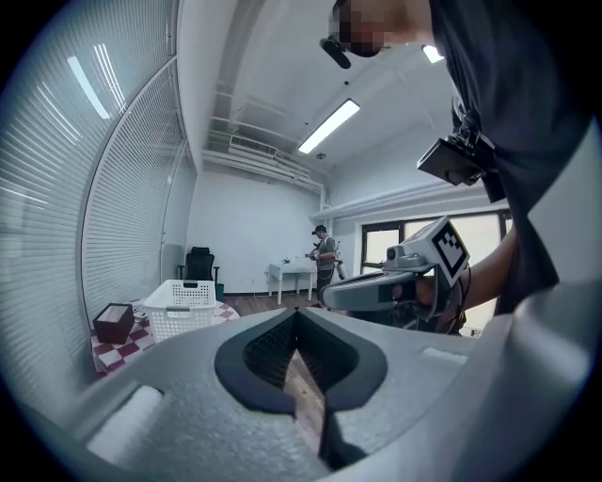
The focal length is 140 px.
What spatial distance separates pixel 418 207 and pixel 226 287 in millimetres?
3986

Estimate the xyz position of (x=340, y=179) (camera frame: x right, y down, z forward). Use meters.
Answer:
(1.060, -1.530, 3.356)

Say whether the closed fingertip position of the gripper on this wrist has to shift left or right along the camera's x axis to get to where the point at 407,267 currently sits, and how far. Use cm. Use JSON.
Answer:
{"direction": "right", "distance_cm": 12.1}

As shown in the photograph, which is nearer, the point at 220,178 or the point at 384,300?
the point at 384,300

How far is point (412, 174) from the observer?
187.5 centimetres

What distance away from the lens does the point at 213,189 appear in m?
2.615

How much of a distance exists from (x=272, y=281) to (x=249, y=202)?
1.874 m

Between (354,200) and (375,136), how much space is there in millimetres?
1365

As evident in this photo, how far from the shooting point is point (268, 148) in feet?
7.751

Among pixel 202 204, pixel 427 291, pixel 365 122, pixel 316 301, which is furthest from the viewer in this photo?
pixel 316 301

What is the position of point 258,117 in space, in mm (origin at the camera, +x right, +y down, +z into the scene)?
(-748, -2248, 2070)

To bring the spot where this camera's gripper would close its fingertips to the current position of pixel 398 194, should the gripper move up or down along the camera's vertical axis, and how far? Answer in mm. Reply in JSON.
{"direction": "up", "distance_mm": 738}

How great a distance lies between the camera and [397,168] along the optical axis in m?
2.103

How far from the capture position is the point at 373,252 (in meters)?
2.937

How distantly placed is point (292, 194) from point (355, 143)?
1.892 meters

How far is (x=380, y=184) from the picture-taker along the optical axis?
242.6 centimetres

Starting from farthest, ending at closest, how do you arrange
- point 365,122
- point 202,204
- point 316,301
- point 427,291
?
1. point 316,301
2. point 202,204
3. point 365,122
4. point 427,291

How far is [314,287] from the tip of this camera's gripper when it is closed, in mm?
3696

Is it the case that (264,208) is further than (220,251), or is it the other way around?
(264,208)

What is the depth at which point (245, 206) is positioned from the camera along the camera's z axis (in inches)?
116.21

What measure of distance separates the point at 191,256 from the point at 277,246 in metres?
1.828

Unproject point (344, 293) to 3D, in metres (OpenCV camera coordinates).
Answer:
(0.049, 0.058, 0.144)

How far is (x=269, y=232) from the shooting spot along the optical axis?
10.553 feet

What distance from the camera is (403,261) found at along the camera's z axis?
154 mm

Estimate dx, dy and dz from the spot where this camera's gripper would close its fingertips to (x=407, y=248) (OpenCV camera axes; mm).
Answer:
(136, -42, 51)

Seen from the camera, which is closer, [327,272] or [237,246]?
[327,272]

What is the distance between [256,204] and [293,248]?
1.374 m
